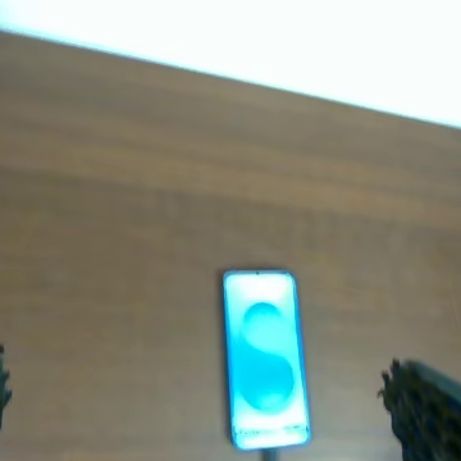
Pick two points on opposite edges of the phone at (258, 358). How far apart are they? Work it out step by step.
Real size ~ 7.5 cm
Edges: (226, 361), (302, 356)
Size in the image = sqrt((302 - 226)**2 + (361 - 356)**2) = 76 px
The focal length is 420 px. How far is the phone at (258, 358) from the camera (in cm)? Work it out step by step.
Depth = focal length * real size / size in the image = 420 * 7.5 / 76 = 41.4 cm
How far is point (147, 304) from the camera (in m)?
0.388
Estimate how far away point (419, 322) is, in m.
0.457
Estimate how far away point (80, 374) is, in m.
0.357
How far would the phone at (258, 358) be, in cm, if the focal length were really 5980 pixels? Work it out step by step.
Depth = focal length * real size / size in the image = 5980 * 7.5 / 76 = 590.1 cm
